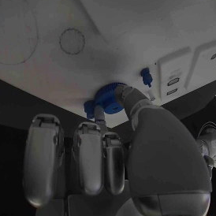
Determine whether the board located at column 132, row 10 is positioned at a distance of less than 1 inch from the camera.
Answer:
nope
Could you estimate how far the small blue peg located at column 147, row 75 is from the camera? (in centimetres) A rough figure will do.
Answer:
14 centimetres
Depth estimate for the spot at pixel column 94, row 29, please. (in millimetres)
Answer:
86 millimetres
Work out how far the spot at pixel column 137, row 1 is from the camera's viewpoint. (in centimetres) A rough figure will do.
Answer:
6 centimetres
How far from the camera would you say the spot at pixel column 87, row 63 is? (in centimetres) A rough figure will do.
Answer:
11 centimetres
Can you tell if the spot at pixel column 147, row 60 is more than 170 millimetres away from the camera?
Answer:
nope
